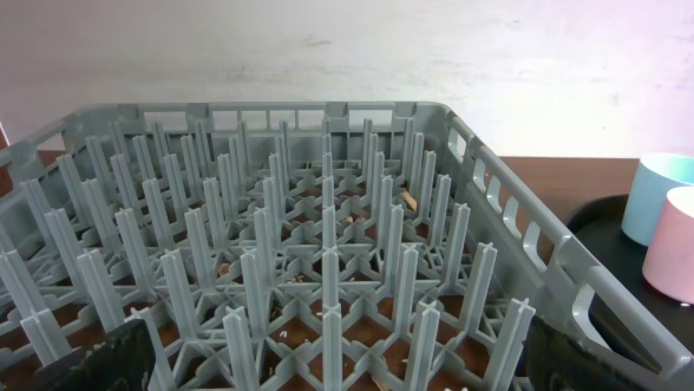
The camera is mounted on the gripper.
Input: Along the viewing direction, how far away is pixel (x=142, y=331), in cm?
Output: 9.0 cm
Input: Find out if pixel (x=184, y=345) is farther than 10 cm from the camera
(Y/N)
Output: Y
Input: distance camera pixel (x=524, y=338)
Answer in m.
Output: 0.229 m
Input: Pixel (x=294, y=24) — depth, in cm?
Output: 54.4 cm
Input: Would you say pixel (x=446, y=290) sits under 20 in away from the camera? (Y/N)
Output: Y
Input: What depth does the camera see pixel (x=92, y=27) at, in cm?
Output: 54.9 cm
